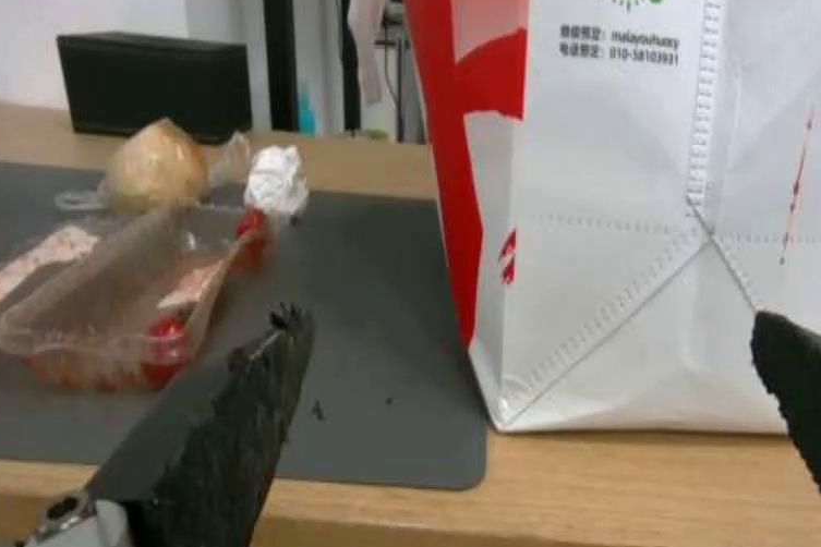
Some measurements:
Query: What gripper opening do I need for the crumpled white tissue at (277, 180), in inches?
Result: about 2.4 in
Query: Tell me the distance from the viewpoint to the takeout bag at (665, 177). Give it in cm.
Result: about 26.9 cm
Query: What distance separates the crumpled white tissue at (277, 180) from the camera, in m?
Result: about 0.533 m
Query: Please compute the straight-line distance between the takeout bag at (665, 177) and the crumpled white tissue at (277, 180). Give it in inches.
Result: about 16.0 in
